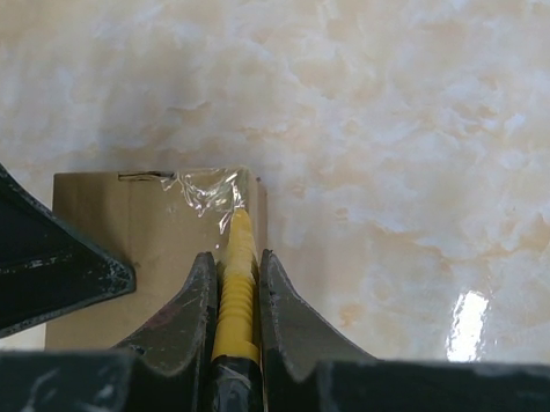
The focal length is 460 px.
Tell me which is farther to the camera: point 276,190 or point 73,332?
point 276,190

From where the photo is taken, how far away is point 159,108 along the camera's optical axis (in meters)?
0.290

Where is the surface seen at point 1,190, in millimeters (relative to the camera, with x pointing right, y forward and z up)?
(-107, 172, 6)

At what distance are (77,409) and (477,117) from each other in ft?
0.911

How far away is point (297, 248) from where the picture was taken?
0.886ft

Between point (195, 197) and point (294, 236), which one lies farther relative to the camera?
point (294, 236)

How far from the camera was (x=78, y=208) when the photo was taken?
22.4 cm

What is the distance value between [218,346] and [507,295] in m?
0.213

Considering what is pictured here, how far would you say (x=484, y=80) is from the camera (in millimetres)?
270

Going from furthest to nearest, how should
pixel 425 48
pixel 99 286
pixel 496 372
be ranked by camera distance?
pixel 425 48 > pixel 99 286 > pixel 496 372

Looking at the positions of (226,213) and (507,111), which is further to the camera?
(507,111)

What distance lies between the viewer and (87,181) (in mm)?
224

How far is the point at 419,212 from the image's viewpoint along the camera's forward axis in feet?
0.869

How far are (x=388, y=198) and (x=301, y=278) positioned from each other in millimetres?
69

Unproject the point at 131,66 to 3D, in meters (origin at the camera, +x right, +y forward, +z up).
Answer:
(-0.095, 0.296, 0.092)

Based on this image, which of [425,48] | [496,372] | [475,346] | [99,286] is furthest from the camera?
[425,48]

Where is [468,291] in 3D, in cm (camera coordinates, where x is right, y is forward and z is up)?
(10.8, 25.7, -4.8)

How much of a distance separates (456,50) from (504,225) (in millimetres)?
107

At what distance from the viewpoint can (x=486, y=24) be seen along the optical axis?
0.273 metres

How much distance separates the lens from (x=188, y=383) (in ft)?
0.211

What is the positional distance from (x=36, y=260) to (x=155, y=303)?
57 mm

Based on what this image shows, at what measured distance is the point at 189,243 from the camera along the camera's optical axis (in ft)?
0.699
